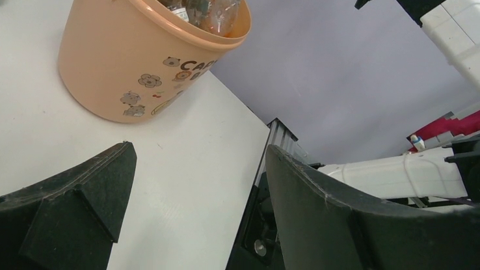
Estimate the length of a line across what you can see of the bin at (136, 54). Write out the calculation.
Real size ≈ 21.2 cm
Opposite edges: (66, 23), (207, 70)
Apparent size = √((207 − 66)² + (70 − 23)²) = 149 px
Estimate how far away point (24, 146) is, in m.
0.374
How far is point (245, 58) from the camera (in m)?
0.763
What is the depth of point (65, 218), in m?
0.079
